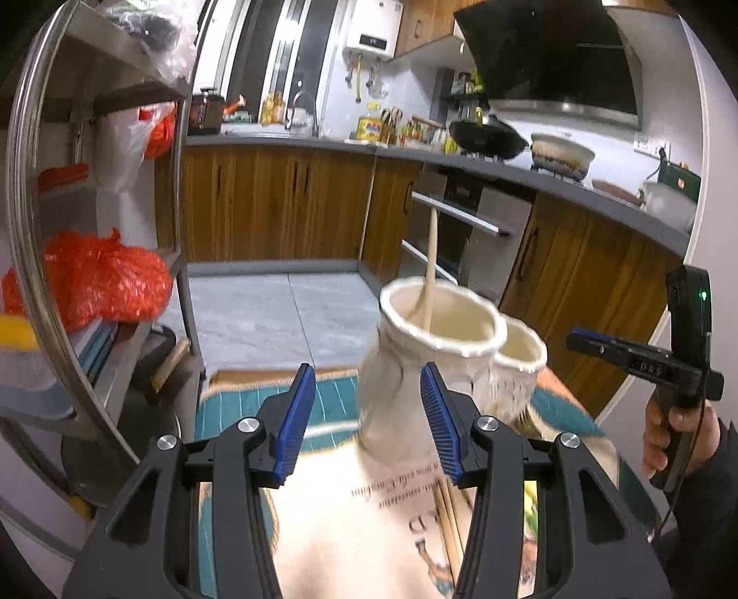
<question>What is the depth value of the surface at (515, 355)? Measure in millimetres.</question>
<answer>Roughly 244 millimetres from the viewpoint.</answer>
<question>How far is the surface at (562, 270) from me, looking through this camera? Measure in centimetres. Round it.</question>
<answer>Approximately 55 centimetres.</answer>
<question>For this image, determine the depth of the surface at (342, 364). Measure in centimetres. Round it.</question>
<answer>I'd say 107 centimetres.</answer>
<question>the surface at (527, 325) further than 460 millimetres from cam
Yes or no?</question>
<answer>yes</answer>
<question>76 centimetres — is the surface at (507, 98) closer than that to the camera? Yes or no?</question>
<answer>no</answer>
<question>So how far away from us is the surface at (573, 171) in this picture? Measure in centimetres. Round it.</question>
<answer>The depth is 67 centimetres.</answer>
